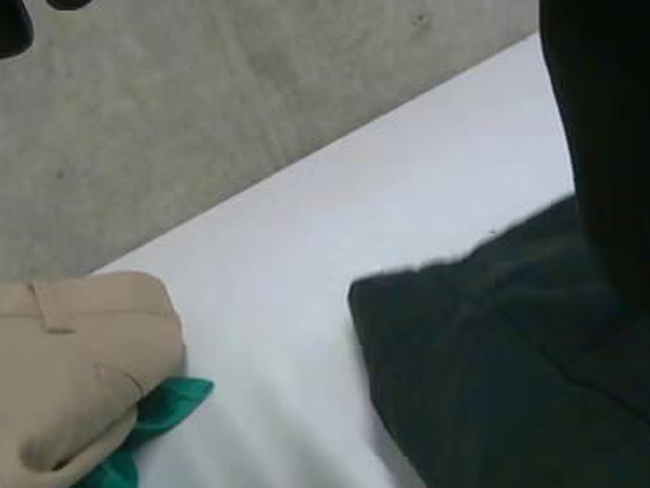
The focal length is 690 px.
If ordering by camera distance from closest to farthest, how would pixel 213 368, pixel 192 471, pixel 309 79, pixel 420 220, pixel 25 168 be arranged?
pixel 192 471 → pixel 213 368 → pixel 420 220 → pixel 25 168 → pixel 309 79

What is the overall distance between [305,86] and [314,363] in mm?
413

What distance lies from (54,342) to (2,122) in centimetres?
36.1

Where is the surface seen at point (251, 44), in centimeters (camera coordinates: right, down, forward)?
(-7.5, -20.3, 68.4)

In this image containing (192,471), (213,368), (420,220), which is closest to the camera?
(192,471)

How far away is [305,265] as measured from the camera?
0.493m

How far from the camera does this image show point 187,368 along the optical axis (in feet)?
1.392

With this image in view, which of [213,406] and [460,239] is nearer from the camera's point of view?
[213,406]

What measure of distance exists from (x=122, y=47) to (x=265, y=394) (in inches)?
16.05

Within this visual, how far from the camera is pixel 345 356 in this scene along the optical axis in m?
0.374

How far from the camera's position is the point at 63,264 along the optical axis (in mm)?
658

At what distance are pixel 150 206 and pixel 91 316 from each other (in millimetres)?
334

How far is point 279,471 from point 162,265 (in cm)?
33.3

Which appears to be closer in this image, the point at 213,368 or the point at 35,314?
the point at 35,314

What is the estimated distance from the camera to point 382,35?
0.743 metres

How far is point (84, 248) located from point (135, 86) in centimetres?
16.7

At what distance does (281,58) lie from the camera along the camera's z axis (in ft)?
2.298

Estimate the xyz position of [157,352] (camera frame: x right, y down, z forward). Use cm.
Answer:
(-9.1, 5.9, 36.7)

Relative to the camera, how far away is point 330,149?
2.370 feet

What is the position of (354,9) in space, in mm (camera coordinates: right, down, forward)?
(31, -250, 722)

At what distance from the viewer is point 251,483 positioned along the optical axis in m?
0.313

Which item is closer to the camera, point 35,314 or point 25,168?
point 35,314

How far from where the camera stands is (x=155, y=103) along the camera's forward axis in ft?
2.157
